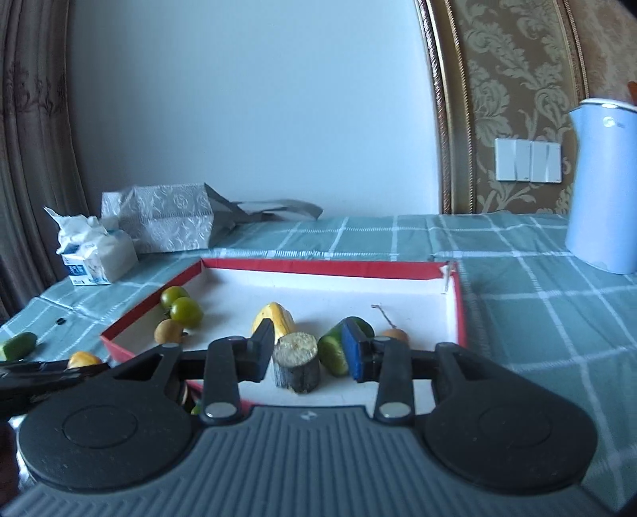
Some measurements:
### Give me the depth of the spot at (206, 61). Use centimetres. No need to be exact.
65cm

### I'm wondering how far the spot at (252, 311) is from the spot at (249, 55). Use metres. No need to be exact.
0.65m

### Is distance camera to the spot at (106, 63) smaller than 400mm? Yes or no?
no

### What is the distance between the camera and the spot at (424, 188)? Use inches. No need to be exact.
25in

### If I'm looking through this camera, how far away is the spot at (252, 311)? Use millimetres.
309mm

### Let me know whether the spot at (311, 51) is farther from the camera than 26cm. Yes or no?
yes

